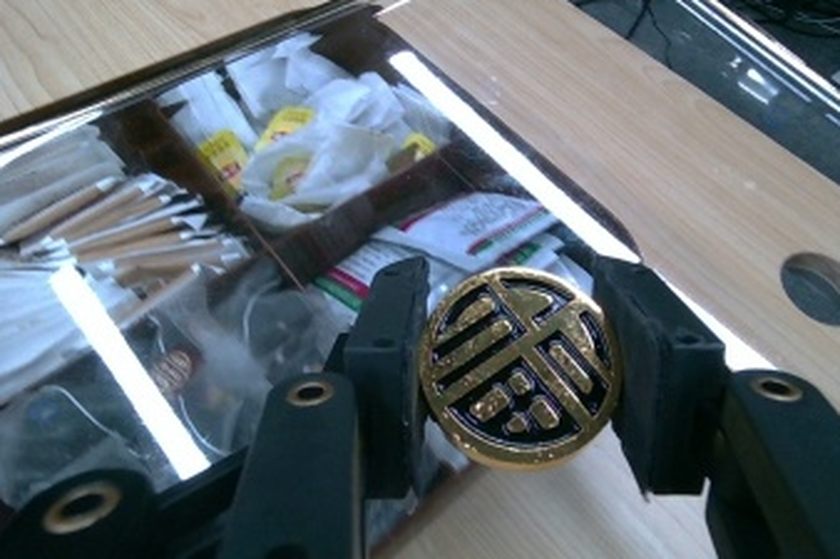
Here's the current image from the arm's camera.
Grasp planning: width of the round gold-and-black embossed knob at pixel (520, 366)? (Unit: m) 0.032m
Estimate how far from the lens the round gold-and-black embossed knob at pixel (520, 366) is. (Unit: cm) 8.8cm
